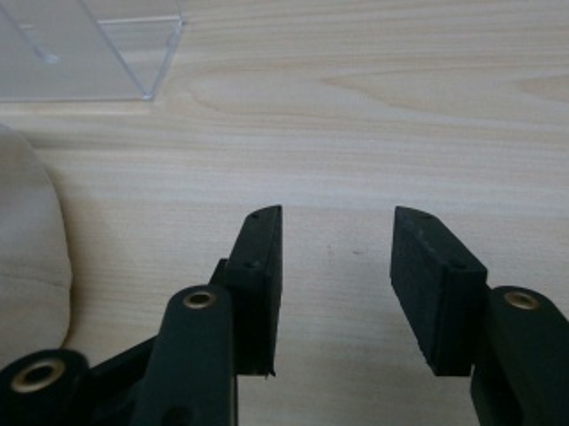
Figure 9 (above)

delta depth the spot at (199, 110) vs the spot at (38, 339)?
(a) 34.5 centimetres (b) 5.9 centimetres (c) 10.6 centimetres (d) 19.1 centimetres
b
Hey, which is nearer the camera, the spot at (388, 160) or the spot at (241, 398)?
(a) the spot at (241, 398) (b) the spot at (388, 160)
a
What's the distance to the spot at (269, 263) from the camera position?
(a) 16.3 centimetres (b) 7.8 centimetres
b
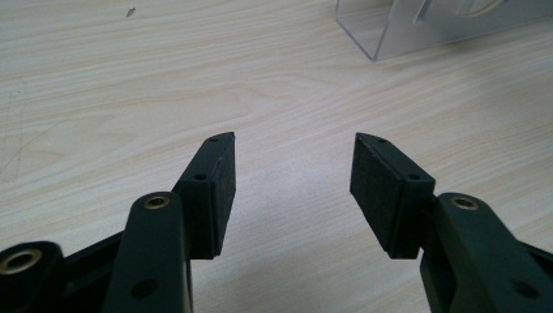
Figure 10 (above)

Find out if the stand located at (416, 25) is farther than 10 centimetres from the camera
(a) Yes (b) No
a
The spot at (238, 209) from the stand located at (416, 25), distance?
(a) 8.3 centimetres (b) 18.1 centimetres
b
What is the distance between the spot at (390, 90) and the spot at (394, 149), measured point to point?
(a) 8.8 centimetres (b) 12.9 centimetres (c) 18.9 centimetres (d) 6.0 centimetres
b
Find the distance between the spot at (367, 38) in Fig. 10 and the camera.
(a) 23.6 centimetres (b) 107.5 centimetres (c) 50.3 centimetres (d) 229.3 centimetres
a
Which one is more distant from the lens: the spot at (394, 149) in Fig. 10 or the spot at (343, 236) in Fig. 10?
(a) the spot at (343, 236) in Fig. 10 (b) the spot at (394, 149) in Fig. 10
a
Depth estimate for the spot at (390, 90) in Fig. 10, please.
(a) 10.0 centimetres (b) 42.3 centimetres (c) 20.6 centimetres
c
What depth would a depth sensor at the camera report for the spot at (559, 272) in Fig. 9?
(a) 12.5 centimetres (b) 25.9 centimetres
a
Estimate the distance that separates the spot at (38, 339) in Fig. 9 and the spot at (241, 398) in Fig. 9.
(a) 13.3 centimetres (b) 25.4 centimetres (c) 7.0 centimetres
c
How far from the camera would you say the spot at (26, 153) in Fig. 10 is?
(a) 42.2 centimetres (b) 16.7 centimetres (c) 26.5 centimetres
b
